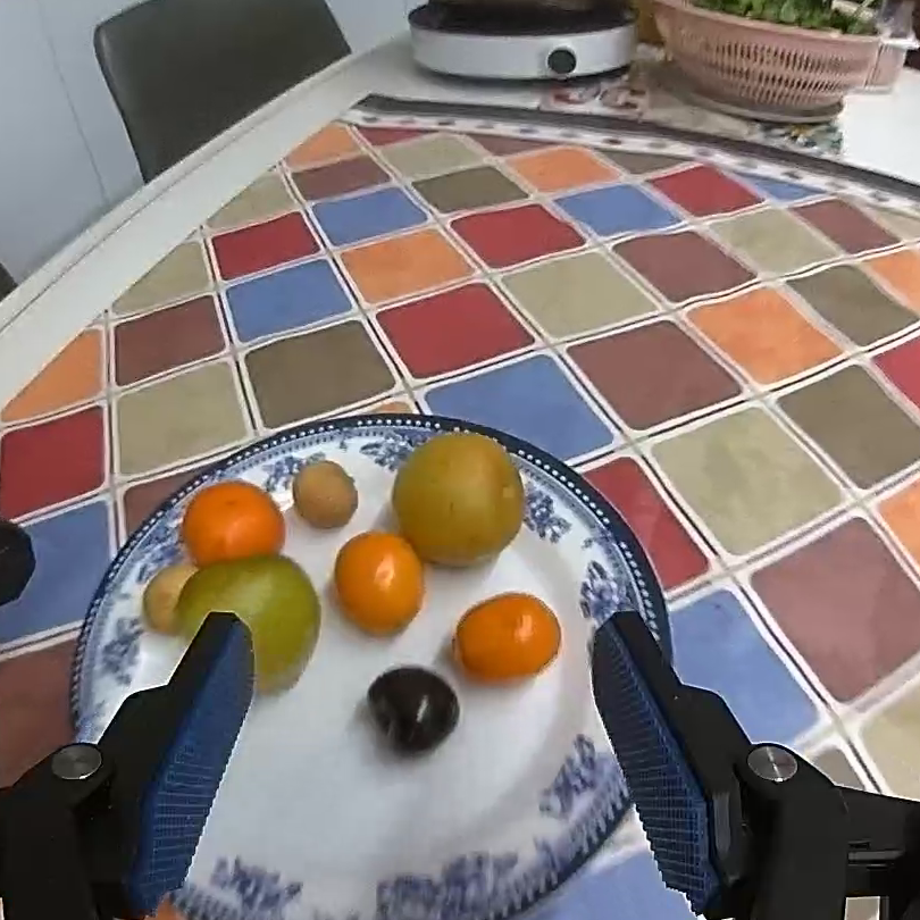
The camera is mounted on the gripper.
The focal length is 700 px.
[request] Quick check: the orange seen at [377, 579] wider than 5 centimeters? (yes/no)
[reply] No
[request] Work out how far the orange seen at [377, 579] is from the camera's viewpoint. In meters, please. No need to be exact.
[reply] 0.24 meters or so.
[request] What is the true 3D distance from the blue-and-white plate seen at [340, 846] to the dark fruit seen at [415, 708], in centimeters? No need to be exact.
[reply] ~5 centimeters
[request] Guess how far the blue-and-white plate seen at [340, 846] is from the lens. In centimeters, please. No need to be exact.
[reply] 19 centimeters.
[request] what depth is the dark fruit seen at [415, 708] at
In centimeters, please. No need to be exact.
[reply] Depth: 20 centimeters.
